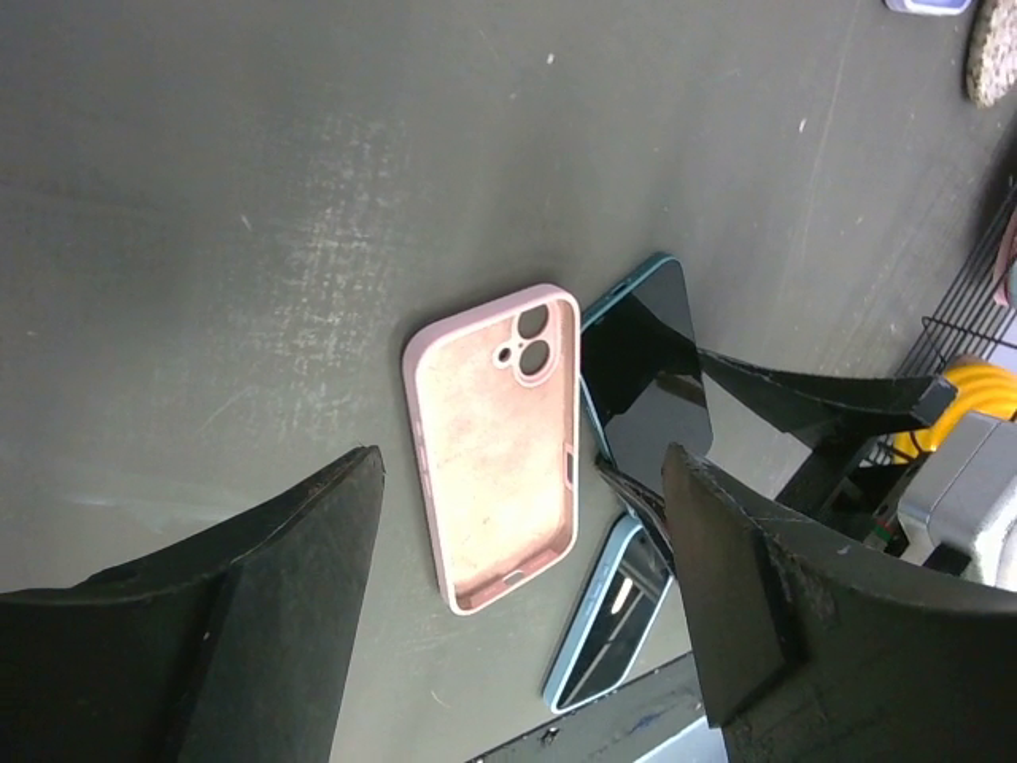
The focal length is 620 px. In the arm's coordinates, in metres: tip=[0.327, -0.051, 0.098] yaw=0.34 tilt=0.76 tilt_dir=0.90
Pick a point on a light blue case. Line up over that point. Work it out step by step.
Light blue case: at (556, 684)
Spot straight below the gripper: (365, 346)
Offset right in the image ≈ 0.097 m
Offset up in the image ≈ -0.266 m
Image right, in the arm's axes = (cos(yaw), sin(yaw)) = (cos(0.34), sin(0.34)) = (0.943, 0.333)
Image up, in the arm's axes = (-sin(yaw), cos(yaw)) = (-0.333, 0.943)
Move = offset right × image right + offset up × image up = 0.097 × (0.943, 0.333) + (-0.266) × (-0.333, 0.943) = (0.180, -0.219) m
New position = tip + move = (0.327, -0.051) + (0.180, -0.219) = (0.507, -0.270) m
Length of the move = √(0.180² + (-0.219)²) = 0.283 m
Lined up already (within 0.02 m)? 0.283 ≥ 0.02, so no
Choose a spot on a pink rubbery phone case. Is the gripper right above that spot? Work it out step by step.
Pink rubbery phone case: at (496, 429)
Spot straight below the gripper: (365, 346)
Offset right in the image ≈ 0.053 m
Offset up in the image ≈ -0.055 m
Image right, in the arm's axes = (cos(yaw), sin(yaw)) = (cos(0.34), sin(0.34)) = (0.943, 0.333)
Image up, in the arm's axes = (-sin(yaw), cos(yaw)) = (-0.333, 0.943)
Move = offset right × image right + offset up × image up = 0.053 × (0.943, 0.333) + (-0.055) × (-0.333, 0.943) = (0.068, -0.034) m
New position = tip + move = (0.327, -0.051) + (0.068, -0.034) = (0.395, -0.085) m
Length of the move = √(0.068² + (-0.034)²) = 0.076 m
Lined up (within 0.02 m)? 0.076 ≥ 0.02, so no
